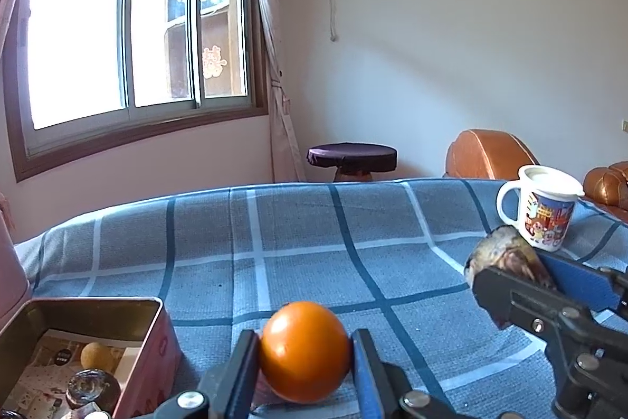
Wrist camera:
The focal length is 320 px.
### Ranking the objects by how close they appear to the image's bottom edge, closest first, does the mug rank above the orange fruit seen at column 306, row 347?
No.

### If you nudge a selection box from the orange fruit seen at column 306, row 347 to the mug on this image using arrow keys, do you press right or left?
Right.

### If this image had been mistakenly mirrored left-to-right, on which side of the mug would the orange fruit seen at column 306, row 347 appear, right or left?
Right.

### First claim: the orange fruit seen at column 306, row 347 is not nearer the camera than the mug. Second claim: the mug is not nearer the camera than the orange fruit seen at column 306, row 347. Which is mistaken, the second claim or the first claim?
The first claim.

